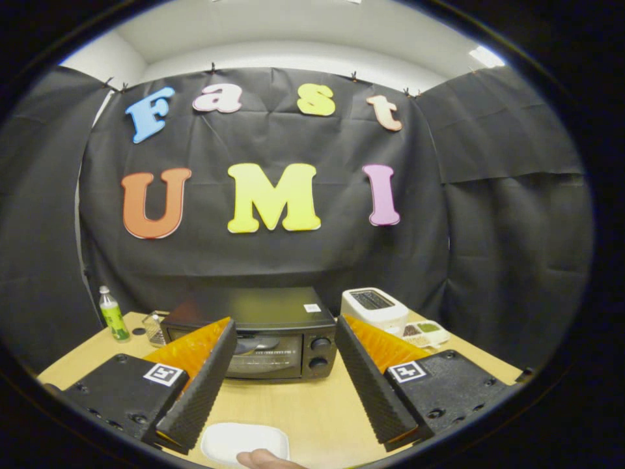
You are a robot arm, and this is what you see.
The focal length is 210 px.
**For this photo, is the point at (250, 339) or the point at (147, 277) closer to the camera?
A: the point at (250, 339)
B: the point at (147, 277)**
A

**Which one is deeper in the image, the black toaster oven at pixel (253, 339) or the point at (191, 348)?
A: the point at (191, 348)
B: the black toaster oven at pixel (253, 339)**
B

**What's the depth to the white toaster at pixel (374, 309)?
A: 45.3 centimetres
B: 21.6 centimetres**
A

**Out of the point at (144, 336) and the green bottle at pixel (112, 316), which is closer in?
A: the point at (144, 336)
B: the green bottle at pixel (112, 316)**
B

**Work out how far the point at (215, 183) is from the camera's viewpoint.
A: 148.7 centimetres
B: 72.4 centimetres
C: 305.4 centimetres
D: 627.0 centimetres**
B

